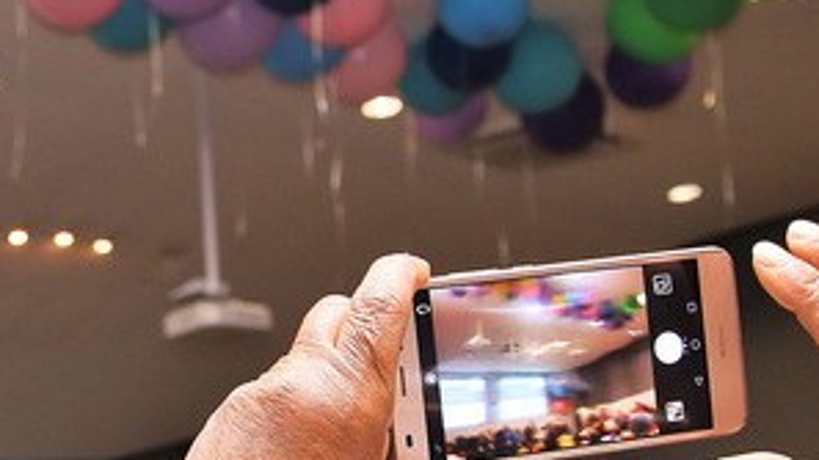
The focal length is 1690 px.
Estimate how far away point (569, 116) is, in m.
5.402
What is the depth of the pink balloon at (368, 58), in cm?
488.3
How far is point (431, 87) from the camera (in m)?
5.102
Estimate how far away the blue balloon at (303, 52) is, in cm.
469.5
